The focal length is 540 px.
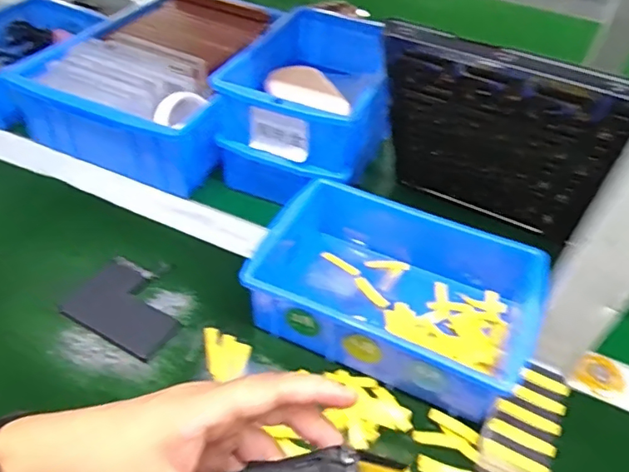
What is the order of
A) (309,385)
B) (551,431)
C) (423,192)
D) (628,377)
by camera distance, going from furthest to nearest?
1. (423,192)
2. (628,377)
3. (551,431)
4. (309,385)

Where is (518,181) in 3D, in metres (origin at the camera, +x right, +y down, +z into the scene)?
(0.183, -0.048, 0.480)

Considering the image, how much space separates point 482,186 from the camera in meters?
0.520

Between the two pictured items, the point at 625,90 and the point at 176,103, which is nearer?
the point at 625,90

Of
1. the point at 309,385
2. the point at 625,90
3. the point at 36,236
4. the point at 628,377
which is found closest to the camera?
the point at 309,385

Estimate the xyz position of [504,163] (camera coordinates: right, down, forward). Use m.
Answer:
(0.163, -0.062, 0.459)

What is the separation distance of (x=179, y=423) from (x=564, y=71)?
28.9 cm

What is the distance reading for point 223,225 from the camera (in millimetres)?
522

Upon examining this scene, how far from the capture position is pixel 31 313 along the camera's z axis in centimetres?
41.4

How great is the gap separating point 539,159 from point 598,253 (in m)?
0.120

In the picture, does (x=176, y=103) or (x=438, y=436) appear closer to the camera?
(x=438, y=436)

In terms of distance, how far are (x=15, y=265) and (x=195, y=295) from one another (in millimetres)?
157

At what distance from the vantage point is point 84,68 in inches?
21.79

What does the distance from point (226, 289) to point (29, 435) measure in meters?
0.206

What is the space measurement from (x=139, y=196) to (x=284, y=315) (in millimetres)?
228

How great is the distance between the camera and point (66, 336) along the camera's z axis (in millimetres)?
406

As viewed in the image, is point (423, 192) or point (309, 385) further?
point (423, 192)

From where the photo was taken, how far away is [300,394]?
0.260 metres

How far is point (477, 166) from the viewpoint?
486 mm

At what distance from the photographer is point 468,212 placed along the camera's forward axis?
0.556m

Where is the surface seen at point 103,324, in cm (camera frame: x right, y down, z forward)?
(-16.4, 6.9, 41.7)

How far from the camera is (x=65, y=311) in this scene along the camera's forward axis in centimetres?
42.3

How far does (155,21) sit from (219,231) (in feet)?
1.049
